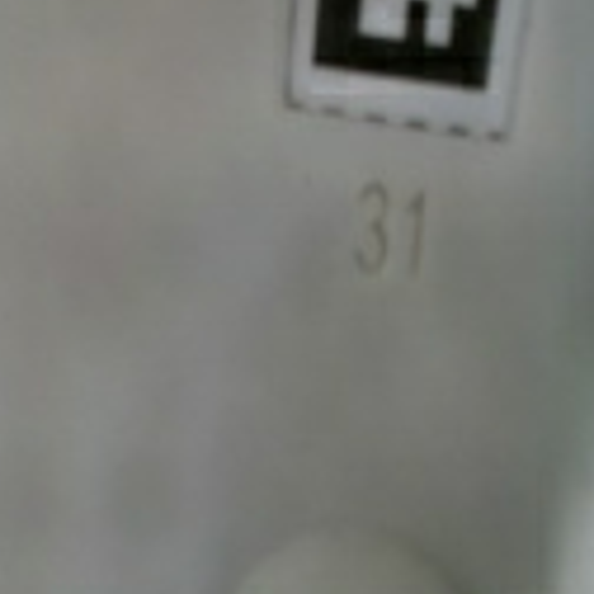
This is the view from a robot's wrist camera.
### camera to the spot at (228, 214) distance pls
Around 3.4 inches.

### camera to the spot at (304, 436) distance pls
Around 3.6 inches.

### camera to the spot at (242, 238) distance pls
Around 3.4 inches.

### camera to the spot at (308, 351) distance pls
Around 3.5 inches.

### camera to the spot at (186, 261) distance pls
Around 3.4 inches.

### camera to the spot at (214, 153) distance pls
Around 3.3 inches.

